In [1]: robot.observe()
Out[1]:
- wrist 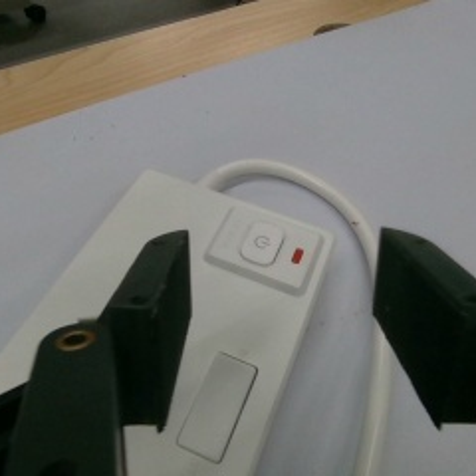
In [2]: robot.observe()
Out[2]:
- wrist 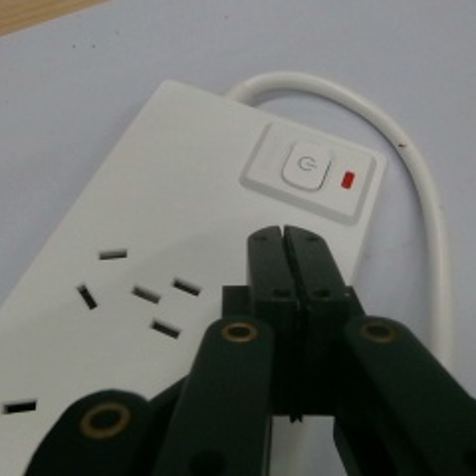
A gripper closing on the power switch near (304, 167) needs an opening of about 0.5 inches.
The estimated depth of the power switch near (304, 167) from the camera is 5.4 inches.
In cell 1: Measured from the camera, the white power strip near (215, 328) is 5.6 inches away.
